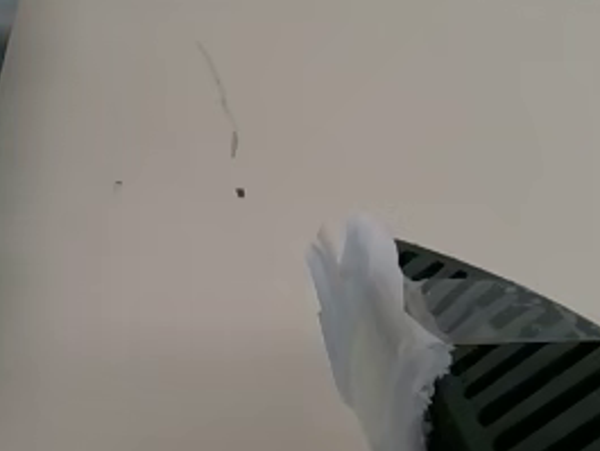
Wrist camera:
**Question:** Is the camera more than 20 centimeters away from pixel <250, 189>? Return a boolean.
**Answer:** true

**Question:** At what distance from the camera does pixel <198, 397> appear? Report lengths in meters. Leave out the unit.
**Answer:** 0.345

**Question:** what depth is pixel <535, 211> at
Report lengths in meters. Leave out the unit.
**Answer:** 0.439

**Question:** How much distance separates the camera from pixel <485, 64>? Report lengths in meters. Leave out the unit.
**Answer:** 0.518

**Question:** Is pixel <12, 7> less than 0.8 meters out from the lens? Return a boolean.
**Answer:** true

